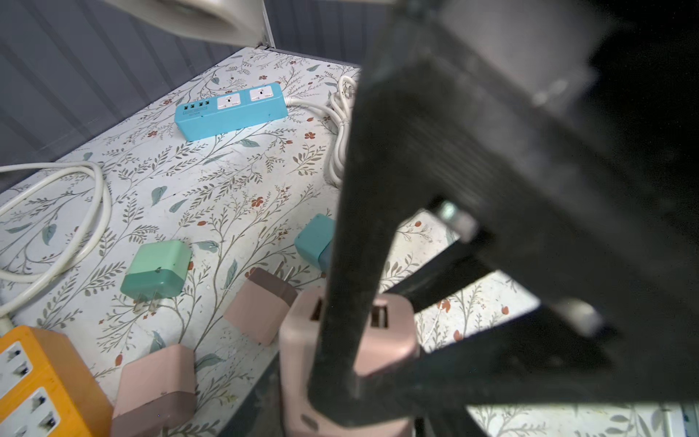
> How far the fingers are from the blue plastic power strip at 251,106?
37.5 cm
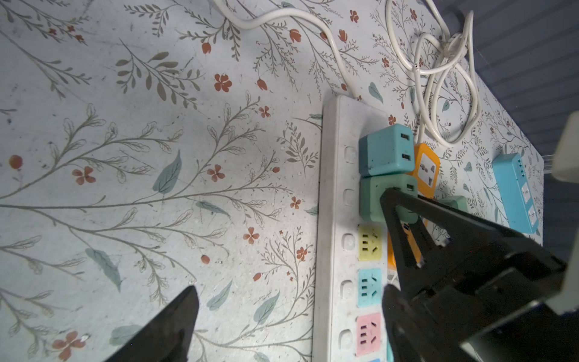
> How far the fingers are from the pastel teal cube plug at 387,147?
15.0 cm
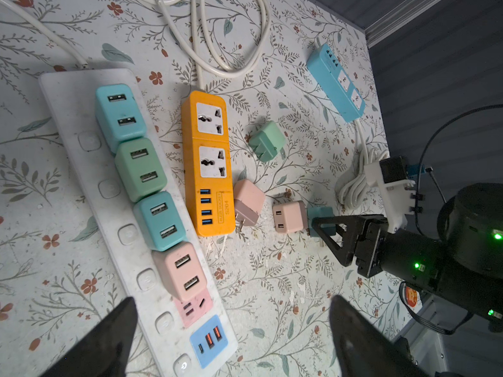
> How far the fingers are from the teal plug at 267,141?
24.2 cm
